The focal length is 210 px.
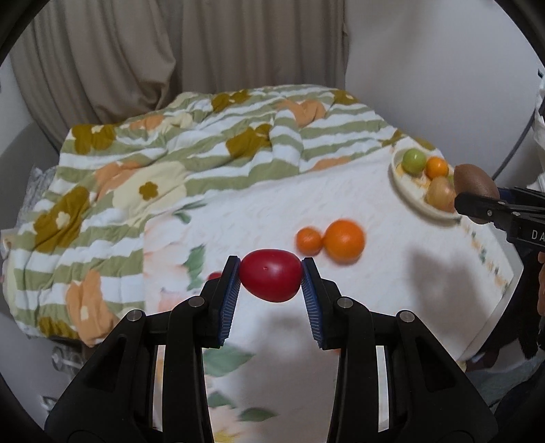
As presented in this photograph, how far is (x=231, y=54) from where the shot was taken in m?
0.962

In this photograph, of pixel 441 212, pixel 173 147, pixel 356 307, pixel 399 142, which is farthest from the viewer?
pixel 173 147

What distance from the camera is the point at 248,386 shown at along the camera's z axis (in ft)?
0.611

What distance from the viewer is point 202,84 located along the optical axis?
1056mm

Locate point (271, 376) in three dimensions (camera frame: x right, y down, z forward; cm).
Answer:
(-0.1, 17.8, 19.3)

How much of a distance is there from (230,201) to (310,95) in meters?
0.935

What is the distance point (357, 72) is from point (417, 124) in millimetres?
547

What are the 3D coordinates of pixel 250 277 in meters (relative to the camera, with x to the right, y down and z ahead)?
(-0.011, 0.027, 0.101)

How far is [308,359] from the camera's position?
0.670ft

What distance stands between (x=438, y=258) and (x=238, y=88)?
4.560ft

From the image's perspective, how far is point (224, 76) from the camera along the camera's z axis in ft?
3.532

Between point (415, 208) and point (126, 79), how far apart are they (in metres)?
1.379

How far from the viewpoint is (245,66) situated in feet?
3.456

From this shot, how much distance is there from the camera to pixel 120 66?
67.3 centimetres

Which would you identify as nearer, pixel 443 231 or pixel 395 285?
pixel 395 285

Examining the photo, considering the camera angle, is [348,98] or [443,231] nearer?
[443,231]

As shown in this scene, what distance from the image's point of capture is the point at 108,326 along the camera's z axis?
0.391 m

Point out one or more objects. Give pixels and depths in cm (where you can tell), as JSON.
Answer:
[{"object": "small mandarin", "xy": [309, 240], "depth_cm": 26.7}, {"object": "table", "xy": [258, 211], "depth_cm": 32.9}, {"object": "striped floral quilt", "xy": [169, 160]}, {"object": "red tomato", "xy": [270, 280], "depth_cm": 9.8}]
